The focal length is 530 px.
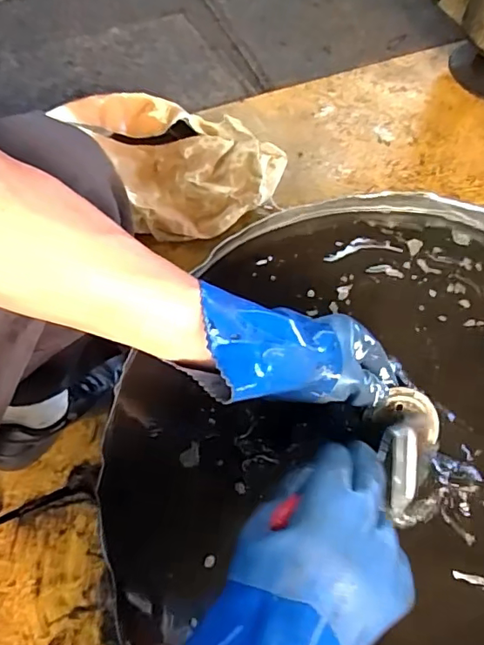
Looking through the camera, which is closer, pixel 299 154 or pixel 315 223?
pixel 315 223

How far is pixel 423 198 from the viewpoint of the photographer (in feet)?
1.876

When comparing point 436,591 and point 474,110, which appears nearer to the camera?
point 436,591

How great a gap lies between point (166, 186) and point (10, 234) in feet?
2.294

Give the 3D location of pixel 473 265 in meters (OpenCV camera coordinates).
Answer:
(0.252, -0.062, 0.559)

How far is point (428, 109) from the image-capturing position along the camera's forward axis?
4.105ft

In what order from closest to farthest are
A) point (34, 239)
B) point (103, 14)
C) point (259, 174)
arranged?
1. point (34, 239)
2. point (259, 174)
3. point (103, 14)

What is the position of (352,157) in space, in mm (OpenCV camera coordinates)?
(252, -374, 1174)

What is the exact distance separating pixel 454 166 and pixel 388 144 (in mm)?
160

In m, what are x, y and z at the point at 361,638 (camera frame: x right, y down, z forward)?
(0.068, 0.179, 0.296)

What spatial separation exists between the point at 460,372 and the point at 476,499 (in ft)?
0.390

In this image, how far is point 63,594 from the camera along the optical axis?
0.740 meters

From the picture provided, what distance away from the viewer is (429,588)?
40.4 centimetres

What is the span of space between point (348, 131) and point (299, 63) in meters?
0.260

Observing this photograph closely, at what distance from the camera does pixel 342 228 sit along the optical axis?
587mm

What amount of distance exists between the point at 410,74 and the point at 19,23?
94.6 centimetres

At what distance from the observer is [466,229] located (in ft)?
1.942

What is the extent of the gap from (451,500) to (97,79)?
120.4 centimetres

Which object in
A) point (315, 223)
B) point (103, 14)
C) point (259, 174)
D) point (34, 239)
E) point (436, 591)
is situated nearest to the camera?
point (34, 239)

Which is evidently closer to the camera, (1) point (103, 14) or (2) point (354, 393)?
(2) point (354, 393)

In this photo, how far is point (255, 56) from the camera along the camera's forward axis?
4.422 feet

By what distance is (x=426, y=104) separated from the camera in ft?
4.148

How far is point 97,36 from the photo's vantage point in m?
1.290
